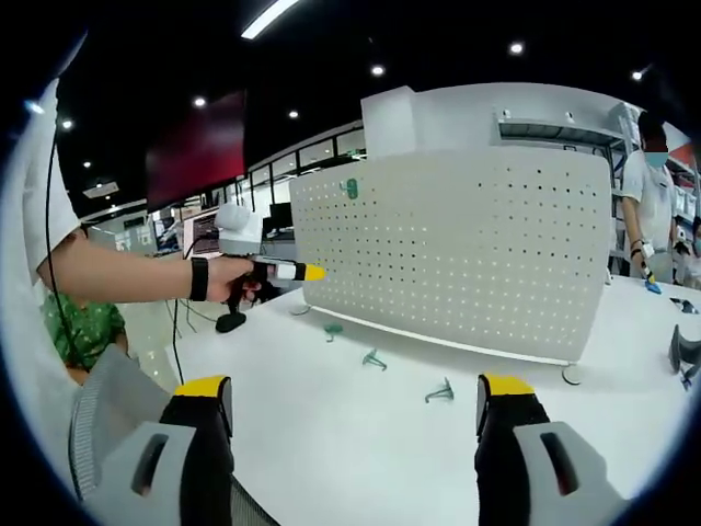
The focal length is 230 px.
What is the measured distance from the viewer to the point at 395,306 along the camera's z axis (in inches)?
18.96

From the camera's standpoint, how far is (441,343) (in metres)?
0.43

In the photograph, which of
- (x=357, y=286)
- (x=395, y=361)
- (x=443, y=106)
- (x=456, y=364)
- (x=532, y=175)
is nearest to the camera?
(x=532, y=175)

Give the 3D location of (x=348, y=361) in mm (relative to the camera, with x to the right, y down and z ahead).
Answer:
(-10, 172, 418)

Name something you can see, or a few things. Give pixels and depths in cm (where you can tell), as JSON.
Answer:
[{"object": "mounted hook", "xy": [351, 189], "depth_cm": 46.6}, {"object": "person", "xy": [652, 186]}, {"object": "pegboard", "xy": [471, 241], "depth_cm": 34.9}, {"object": "table", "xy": [329, 438], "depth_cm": 24.7}]

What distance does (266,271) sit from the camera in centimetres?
32.6

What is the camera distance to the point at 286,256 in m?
2.47

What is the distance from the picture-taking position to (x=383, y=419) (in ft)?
0.91

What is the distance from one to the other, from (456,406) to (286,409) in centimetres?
25.7

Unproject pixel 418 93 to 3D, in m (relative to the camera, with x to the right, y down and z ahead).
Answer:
(0.837, -2.297, 2.255)

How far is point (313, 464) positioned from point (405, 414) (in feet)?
0.48

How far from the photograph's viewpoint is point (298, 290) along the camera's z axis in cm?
82.0

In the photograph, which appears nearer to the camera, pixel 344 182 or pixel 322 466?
pixel 322 466

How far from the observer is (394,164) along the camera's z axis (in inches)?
15.41

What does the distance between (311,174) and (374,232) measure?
221 millimetres

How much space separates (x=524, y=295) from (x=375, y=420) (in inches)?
12.15

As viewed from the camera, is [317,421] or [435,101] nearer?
[317,421]

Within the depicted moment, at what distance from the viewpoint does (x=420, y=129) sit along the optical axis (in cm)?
236.6
